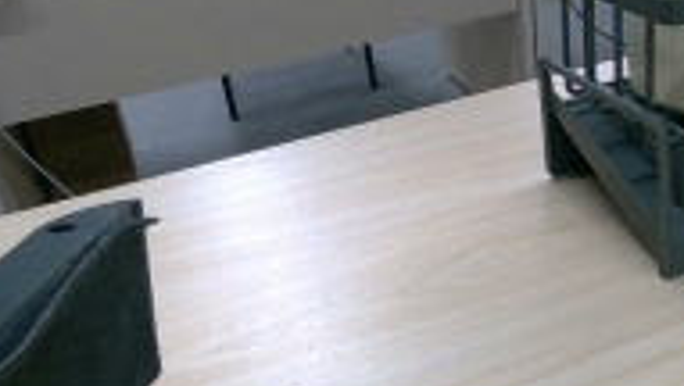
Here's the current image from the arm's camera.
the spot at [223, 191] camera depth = 0.411 m.
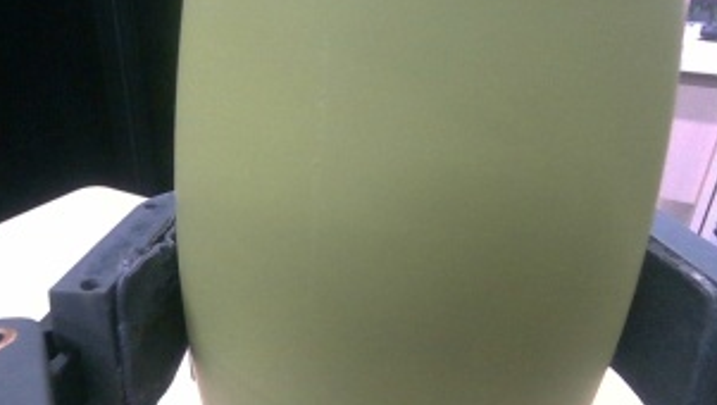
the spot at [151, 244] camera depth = 0.078 m.
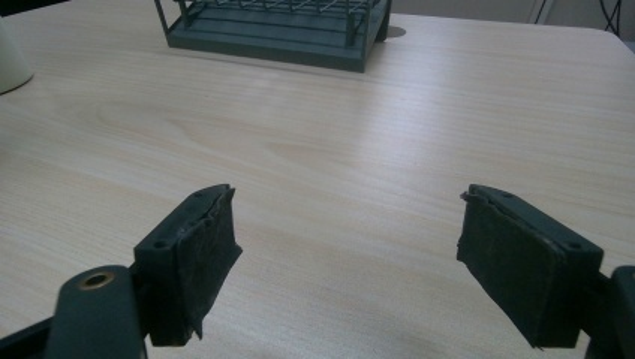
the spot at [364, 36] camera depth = 0.293 m.
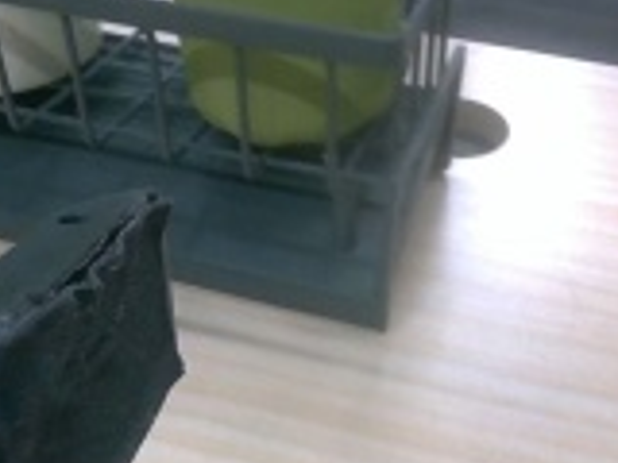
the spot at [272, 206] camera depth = 0.291 m.
